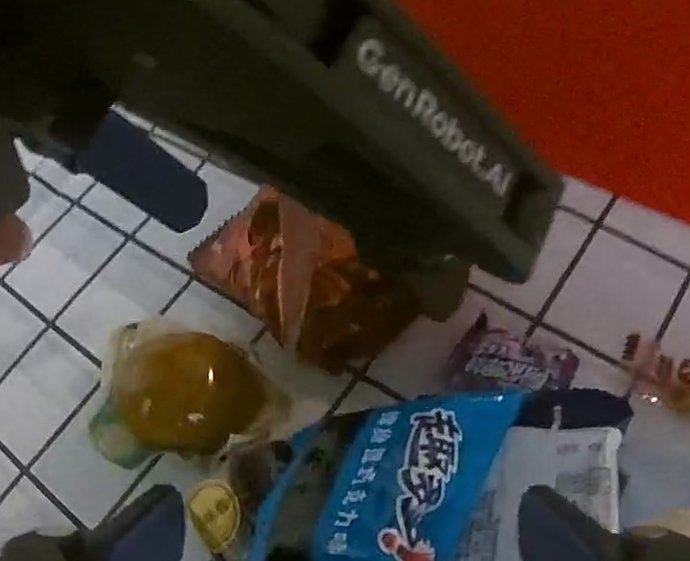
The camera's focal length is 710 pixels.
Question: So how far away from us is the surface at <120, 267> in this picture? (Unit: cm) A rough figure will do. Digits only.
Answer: 27

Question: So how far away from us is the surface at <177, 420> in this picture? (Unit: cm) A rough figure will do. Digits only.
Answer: 21

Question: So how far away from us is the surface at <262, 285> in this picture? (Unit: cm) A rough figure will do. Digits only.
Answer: 23

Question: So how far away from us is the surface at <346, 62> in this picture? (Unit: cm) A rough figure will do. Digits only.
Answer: 8

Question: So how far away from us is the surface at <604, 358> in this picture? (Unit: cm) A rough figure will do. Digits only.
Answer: 22

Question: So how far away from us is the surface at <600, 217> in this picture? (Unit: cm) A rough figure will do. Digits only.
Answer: 25

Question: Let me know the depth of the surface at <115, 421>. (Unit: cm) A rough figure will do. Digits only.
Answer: 21

